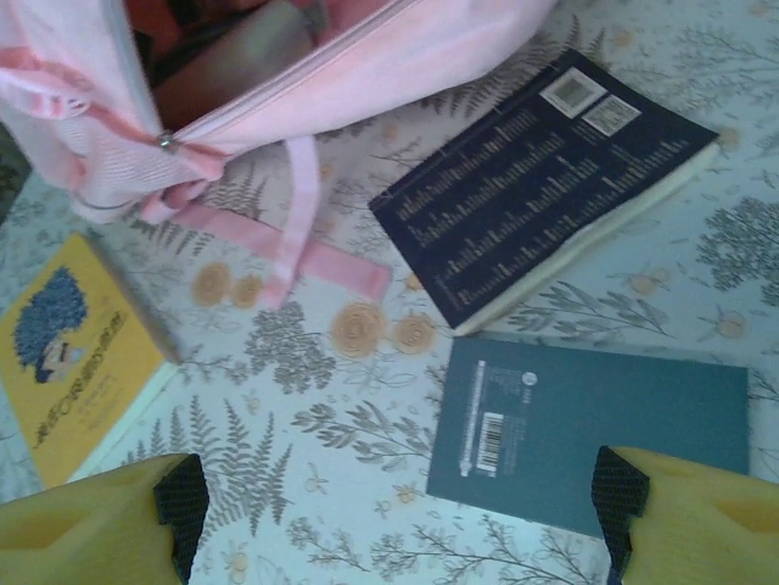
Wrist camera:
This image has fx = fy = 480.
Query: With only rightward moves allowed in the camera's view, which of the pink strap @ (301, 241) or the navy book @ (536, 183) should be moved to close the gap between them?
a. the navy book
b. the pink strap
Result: b
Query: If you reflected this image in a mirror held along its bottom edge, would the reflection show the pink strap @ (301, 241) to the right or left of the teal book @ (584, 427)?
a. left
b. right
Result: a
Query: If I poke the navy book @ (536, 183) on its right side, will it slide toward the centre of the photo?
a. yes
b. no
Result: a
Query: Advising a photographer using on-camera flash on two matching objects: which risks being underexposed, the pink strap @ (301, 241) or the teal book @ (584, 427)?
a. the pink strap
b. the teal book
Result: a
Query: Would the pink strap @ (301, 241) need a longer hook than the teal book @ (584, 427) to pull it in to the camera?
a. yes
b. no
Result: a
